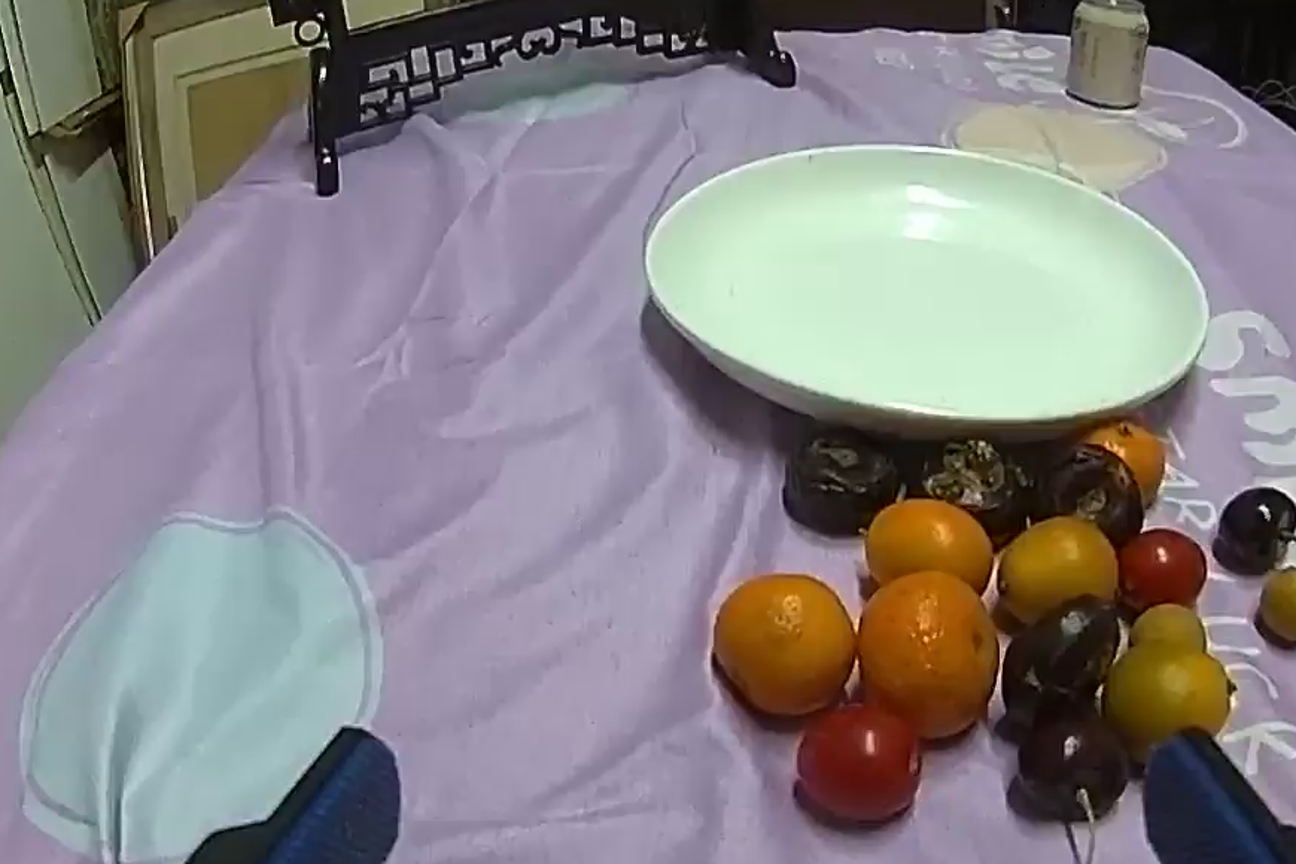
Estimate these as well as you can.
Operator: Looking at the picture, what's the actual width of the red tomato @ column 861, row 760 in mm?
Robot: 31 mm.
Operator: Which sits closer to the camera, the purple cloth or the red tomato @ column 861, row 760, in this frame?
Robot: The red tomato.
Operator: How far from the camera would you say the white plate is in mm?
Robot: 432 mm.
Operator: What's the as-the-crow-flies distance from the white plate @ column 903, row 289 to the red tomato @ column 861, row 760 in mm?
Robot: 267 mm.
